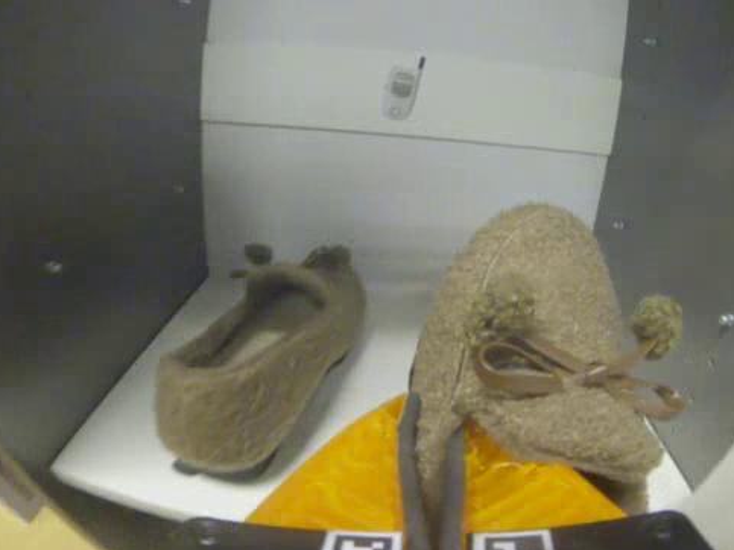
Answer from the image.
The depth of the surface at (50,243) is 217 mm.
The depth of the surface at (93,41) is 208 mm.
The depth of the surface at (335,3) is 324 mm.
